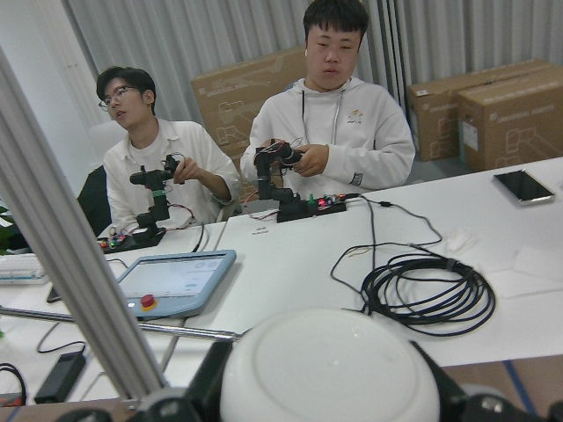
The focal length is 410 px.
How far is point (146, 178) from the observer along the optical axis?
114.6 cm

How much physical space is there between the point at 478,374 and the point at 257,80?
2528 millimetres

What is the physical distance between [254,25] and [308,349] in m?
3.25

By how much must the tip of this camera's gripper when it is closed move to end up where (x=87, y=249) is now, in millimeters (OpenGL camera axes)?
(-231, 15, -298)

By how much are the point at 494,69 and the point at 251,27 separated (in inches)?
70.79

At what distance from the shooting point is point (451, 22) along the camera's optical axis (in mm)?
2905

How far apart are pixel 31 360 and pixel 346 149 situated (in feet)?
3.26

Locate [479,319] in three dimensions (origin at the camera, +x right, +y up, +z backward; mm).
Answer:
(323, -179, -672)

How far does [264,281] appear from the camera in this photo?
0.91m

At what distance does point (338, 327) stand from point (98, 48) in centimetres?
362.9

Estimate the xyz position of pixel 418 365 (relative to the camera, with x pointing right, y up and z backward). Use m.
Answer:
(0.039, -0.045, -0.119)

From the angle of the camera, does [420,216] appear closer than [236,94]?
Yes

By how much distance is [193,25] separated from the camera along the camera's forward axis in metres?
3.06

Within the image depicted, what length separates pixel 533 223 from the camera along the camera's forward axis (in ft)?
2.82

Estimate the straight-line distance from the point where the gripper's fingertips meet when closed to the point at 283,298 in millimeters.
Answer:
692

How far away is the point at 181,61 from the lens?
10.453ft

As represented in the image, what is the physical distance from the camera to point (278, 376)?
11.4 cm

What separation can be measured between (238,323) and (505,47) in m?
3.09

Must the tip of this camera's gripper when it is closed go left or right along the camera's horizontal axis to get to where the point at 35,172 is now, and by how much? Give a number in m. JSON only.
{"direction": "left", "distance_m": 0.262}

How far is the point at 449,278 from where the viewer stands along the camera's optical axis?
0.77m

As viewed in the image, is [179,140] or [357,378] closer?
[357,378]

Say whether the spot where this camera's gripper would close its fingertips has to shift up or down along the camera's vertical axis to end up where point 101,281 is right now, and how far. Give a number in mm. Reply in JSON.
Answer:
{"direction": "down", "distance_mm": 25}

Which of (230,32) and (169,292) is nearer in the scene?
(169,292)

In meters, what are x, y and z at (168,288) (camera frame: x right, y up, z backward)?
(-0.258, -0.175, -0.918)

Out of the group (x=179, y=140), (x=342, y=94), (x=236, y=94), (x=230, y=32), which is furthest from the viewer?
(x=230, y=32)

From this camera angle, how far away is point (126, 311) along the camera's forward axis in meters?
0.50

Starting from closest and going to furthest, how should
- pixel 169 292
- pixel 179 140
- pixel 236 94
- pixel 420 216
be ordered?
pixel 169 292, pixel 420 216, pixel 179 140, pixel 236 94
